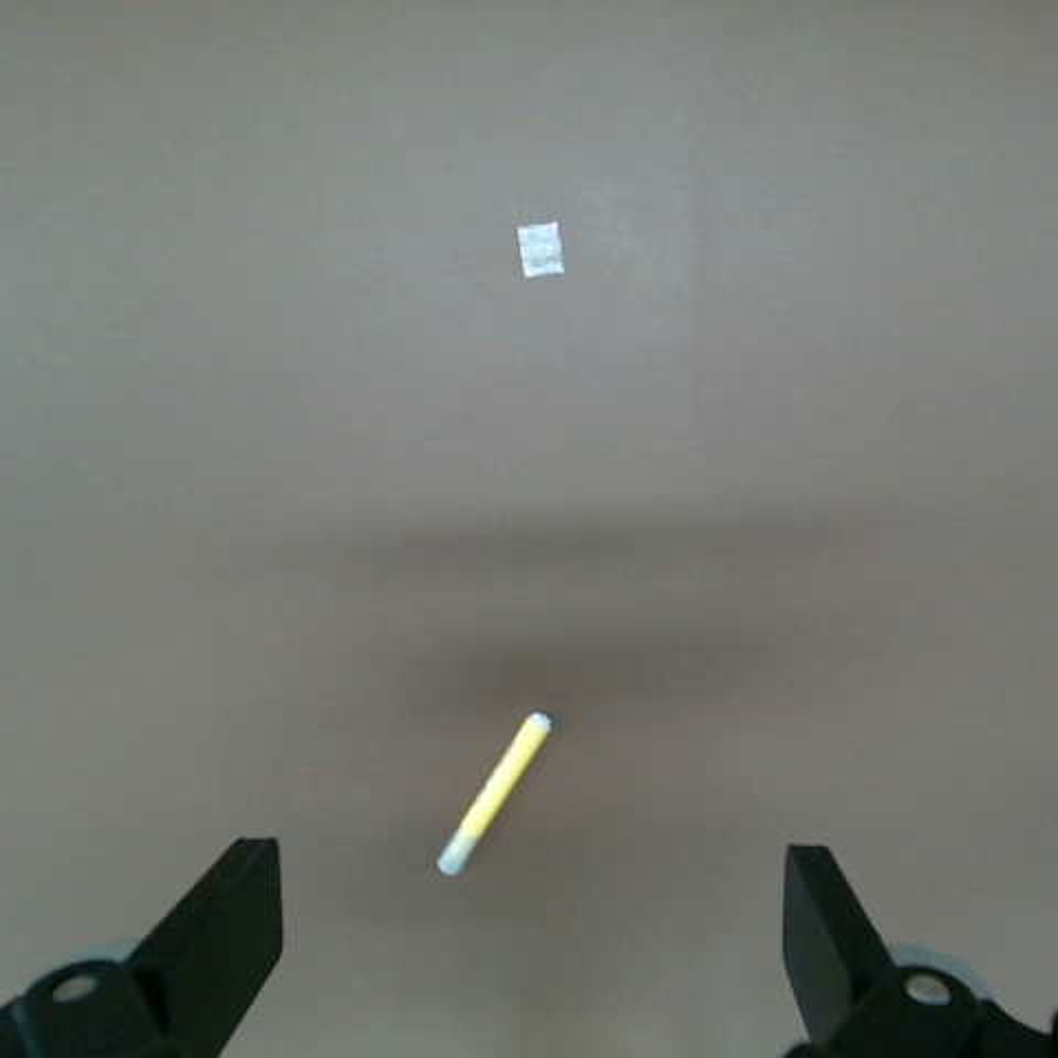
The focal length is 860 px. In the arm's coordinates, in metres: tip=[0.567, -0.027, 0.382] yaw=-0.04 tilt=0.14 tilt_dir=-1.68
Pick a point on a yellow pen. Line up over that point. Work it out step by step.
Yellow pen: at (494, 792)
Where the gripper would land: (577, 498)
Error right in the picture: about -0.061 m
Error up in the picture: about -0.197 m
Picture right, in the arm's axes = (cos(yaw), sin(yaw)) = (cos(-0.04), sin(-0.04)) = (0.999, -0.040)
Picture up, in the arm's axes = (-sin(yaw), cos(yaw)) = (0.040, 0.999)
Move = error right * picture right + error up * picture up = -0.061 * (0.999, -0.040) + (-0.197) * (0.040, 0.999) = (-0.069, -0.194) m
New position = tip + move = (0.567, -0.027) + (-0.069, -0.194) = (0.498, -0.221) m
Length of the move = sqrt((-0.069)^2 + (-0.194)^2) = 0.206 m
Already lined up (within 0.02 m)? 0.206 >= 0.02, so no
